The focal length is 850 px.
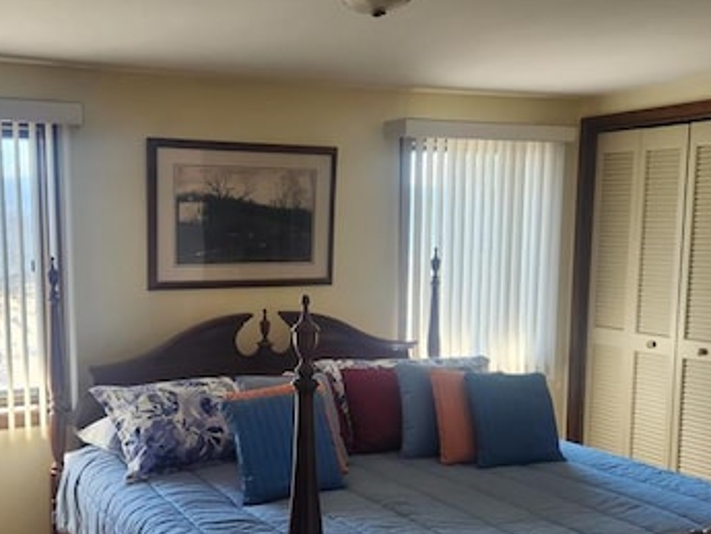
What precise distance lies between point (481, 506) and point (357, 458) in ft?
2.26

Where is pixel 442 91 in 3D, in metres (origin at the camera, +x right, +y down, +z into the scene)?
(0.42, -0.87, 4.45)

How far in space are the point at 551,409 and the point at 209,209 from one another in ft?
5.62

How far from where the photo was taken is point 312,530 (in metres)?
1.68

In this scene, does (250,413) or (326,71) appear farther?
(326,71)

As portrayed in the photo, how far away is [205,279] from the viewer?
3850mm

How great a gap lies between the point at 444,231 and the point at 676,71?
124 cm

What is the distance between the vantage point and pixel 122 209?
3.66m

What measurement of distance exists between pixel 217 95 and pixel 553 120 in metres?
1.89

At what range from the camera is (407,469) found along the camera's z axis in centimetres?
315

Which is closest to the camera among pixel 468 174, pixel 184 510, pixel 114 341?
pixel 184 510

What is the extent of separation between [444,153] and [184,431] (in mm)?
2094

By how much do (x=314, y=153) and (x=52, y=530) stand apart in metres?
2.09

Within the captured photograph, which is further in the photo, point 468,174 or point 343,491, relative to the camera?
point 468,174

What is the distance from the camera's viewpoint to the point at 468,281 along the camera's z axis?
452cm

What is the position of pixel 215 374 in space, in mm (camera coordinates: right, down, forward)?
(-637, 486, 3790)

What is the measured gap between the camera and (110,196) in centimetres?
362

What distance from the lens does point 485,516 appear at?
262cm

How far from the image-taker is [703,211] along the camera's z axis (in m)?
4.24

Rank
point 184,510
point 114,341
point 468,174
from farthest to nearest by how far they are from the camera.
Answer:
1. point 468,174
2. point 114,341
3. point 184,510

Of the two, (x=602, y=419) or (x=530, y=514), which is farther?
(x=602, y=419)

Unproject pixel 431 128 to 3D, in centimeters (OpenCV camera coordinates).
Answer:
(36, -66, 430)

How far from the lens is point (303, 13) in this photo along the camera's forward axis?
9.14 feet
